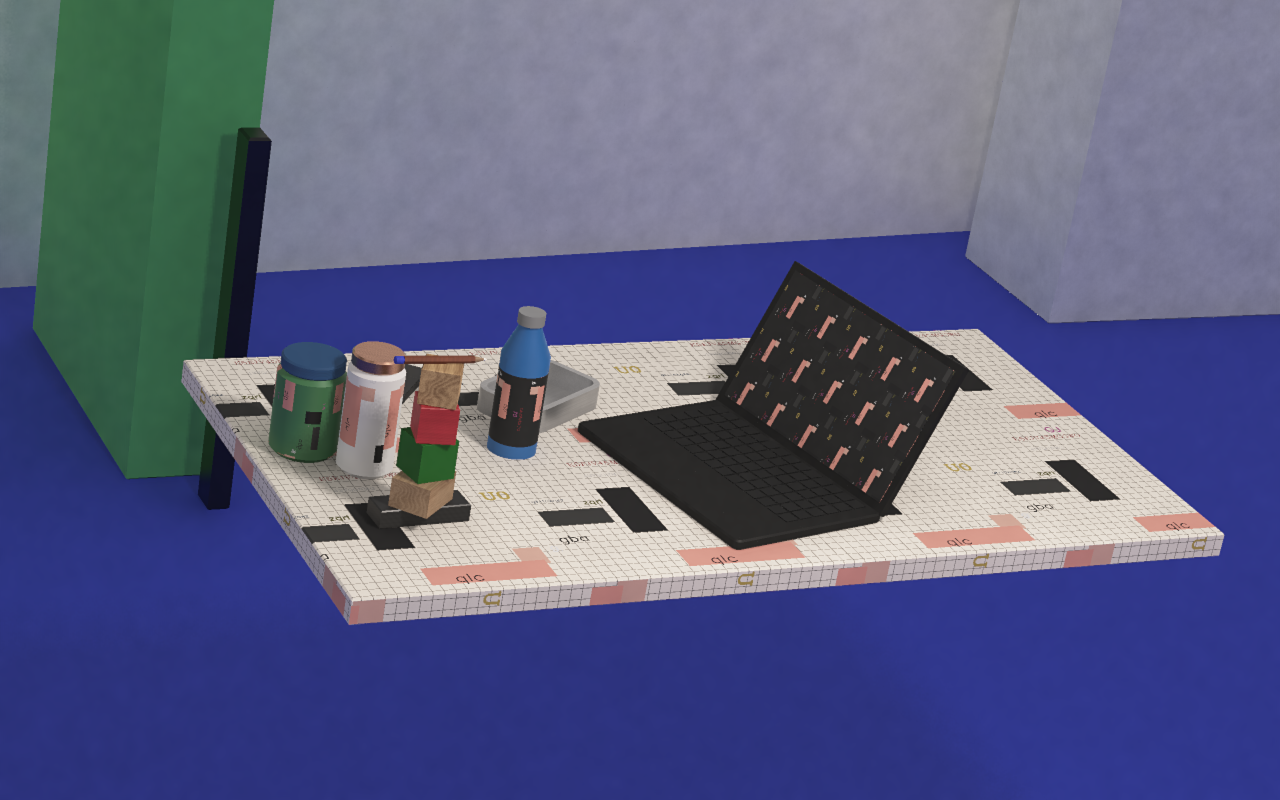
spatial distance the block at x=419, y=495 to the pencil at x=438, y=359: 0.14 m
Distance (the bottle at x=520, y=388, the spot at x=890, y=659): 1.74 m
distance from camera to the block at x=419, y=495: 3.21 m
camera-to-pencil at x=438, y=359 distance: 3.18 m
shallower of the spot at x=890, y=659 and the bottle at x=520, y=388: The bottle at x=520, y=388
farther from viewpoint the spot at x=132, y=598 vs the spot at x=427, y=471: The spot at x=132, y=598
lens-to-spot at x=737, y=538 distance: 3.30 m
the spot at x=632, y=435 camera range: 3.50 m
